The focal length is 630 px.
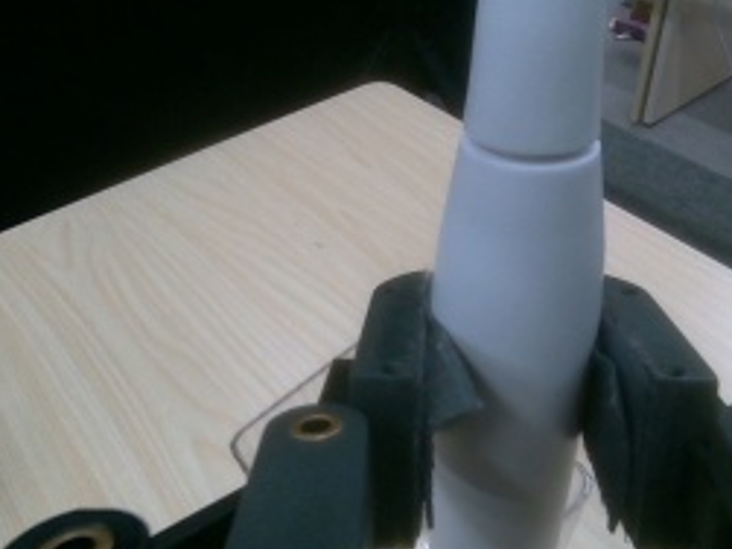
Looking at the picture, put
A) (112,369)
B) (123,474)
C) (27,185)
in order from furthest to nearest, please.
(27,185) > (112,369) > (123,474)

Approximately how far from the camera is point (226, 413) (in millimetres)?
390

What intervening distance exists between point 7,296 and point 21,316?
0.029 m

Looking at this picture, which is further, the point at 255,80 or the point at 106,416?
the point at 255,80

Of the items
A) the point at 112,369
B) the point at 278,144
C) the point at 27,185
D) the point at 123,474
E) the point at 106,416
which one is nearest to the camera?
the point at 123,474

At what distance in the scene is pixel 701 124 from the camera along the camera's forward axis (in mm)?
1631

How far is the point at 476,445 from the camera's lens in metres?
0.094

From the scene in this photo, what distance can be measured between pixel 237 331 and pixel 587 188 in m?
0.381

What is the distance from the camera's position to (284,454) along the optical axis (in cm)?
6.6

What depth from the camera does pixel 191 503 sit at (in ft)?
1.148

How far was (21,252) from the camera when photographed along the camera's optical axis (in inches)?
20.65

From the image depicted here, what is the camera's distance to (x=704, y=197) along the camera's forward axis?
1432mm

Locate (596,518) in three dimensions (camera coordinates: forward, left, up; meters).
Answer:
(0.315, -0.120, -0.127)

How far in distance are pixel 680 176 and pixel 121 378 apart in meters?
1.454

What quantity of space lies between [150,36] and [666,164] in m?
1.242

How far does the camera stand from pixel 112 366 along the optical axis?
0.426 meters

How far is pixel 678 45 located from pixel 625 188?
0.430 metres

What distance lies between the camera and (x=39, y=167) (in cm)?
79.5

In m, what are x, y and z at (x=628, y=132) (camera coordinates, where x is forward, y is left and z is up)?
(1.626, -0.704, 0.380)

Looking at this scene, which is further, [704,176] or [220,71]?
[704,176]

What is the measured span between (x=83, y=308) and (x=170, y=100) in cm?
47.3

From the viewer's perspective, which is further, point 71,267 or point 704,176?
point 704,176

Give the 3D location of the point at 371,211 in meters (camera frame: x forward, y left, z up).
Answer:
(0.519, -0.007, 0.051)
